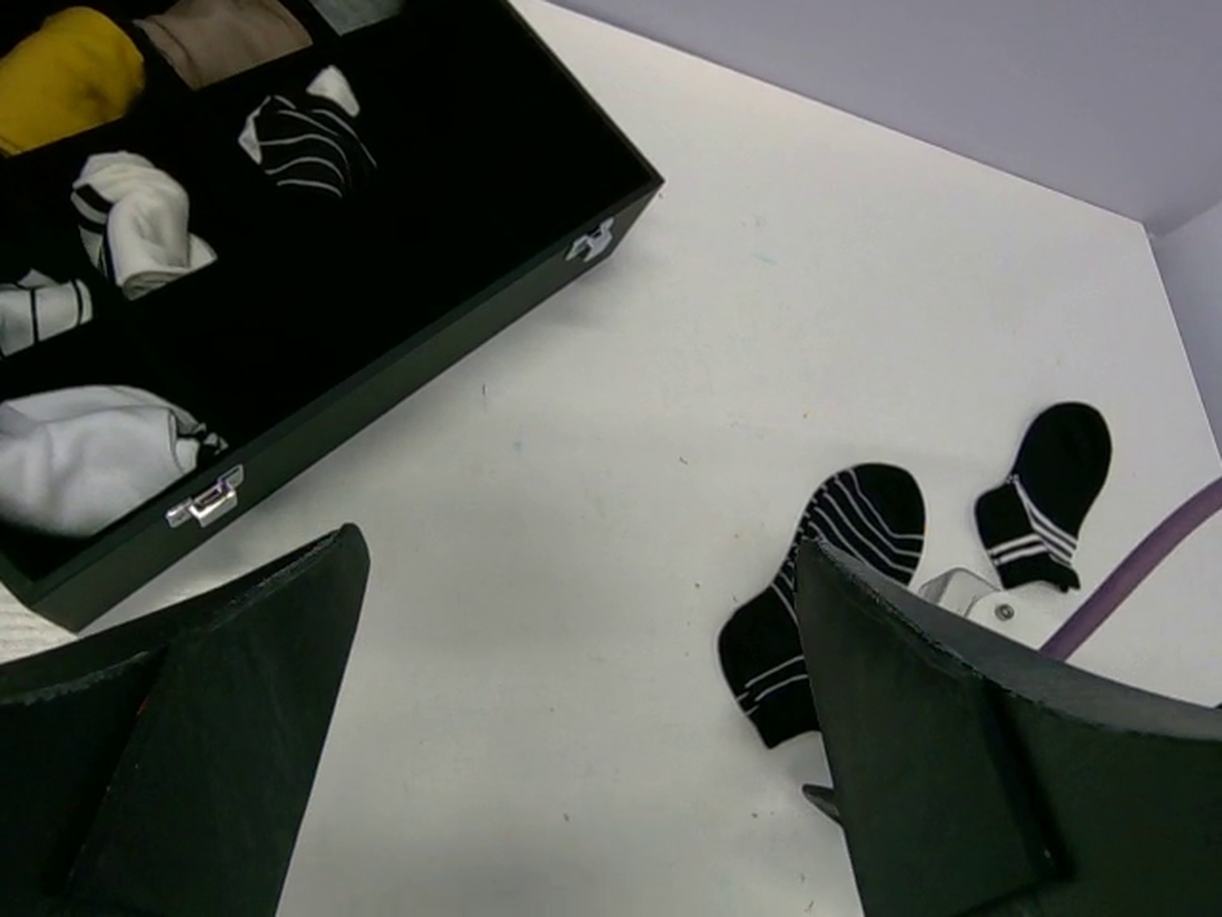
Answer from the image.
<question>The sock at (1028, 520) stays put; to reach it, must the fabric at (134, 209) move farther from the camera or closer to it?</question>
<answer>farther</answer>
<question>I need to know whether the fabric at (134, 209) is narrow enough for fingers that open to 2 cm. Is it?</question>
<answer>no</answer>
<question>The sock stays put; if you carried the fabric at (134, 209) there, would you move it right or left across the image?</question>
<answer>right</answer>
<question>To drag the sock across to the fabric at (134, 209), does it go up or down in the image?</question>
<answer>up</answer>
